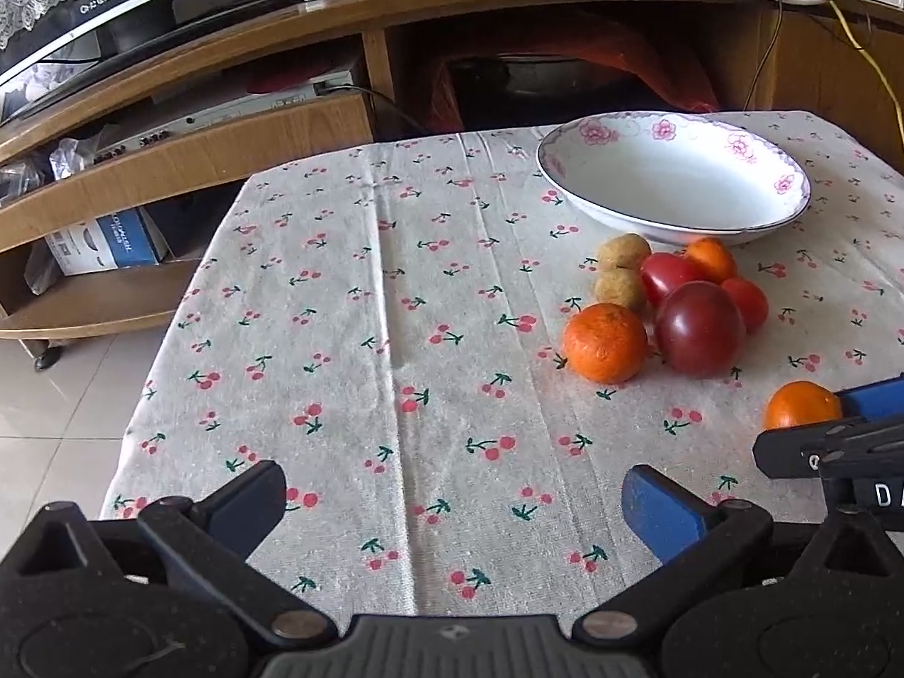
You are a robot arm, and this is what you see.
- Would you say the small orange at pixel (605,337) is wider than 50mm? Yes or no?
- No
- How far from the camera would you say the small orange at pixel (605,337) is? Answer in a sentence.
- The distance between the camera and the small orange at pixel (605,337) comes out to 204mm.
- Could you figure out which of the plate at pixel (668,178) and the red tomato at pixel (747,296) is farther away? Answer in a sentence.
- In this photo, of the plate at pixel (668,178) and the red tomato at pixel (747,296), the more distant one is the plate.
